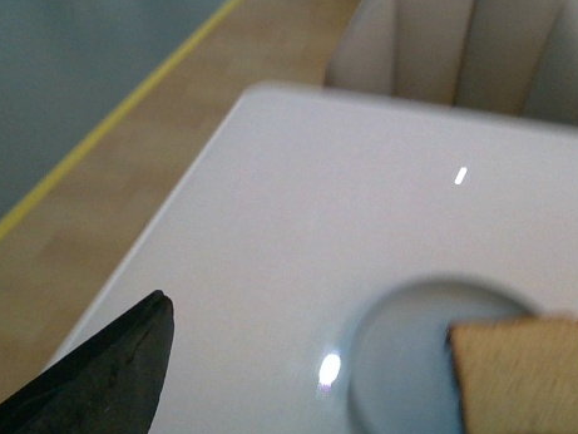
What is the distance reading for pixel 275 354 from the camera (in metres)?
0.45

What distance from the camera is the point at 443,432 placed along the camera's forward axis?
1.271 feet

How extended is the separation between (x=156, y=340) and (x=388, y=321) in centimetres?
39.7

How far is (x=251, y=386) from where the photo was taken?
0.43m

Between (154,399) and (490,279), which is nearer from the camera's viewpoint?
(154,399)

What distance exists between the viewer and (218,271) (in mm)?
536

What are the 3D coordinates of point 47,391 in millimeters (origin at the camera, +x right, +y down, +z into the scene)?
(-34, 25, 74)

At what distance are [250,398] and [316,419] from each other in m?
0.06

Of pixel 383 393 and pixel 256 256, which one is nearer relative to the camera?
pixel 383 393

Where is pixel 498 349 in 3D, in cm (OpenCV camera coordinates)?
(17.7, 11.2, 41.1)

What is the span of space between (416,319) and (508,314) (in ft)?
0.28

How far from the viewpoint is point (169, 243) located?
569 mm

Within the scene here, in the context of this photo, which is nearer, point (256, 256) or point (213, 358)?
point (213, 358)

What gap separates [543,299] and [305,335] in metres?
0.24

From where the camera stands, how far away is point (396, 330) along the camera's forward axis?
18.10 inches

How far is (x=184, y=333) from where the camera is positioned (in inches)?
18.87

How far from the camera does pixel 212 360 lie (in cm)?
45.6

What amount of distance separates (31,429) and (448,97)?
906 mm

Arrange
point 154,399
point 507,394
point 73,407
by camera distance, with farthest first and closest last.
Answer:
point 507,394 > point 154,399 > point 73,407

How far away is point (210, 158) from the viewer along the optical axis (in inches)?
27.06

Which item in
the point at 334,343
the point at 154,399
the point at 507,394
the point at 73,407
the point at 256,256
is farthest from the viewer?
the point at 256,256

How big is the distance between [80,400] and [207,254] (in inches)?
19.13

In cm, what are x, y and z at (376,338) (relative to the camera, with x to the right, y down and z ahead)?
(8.1, 11.0, 45.5)
